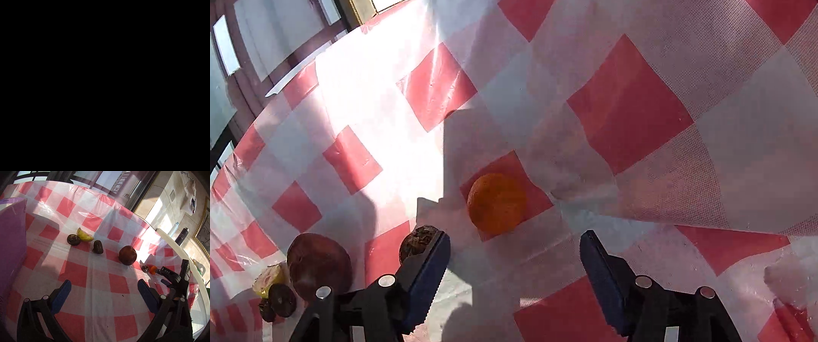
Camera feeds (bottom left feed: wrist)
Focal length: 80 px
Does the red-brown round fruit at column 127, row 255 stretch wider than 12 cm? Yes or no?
no
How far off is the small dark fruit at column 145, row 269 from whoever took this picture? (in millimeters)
300 mm or so.
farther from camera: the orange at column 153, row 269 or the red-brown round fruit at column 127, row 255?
That's the orange.
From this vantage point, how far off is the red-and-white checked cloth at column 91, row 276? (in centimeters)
Depth: 17.6 cm.
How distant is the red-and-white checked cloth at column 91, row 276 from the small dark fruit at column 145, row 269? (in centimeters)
Roughly 23.2 cm.
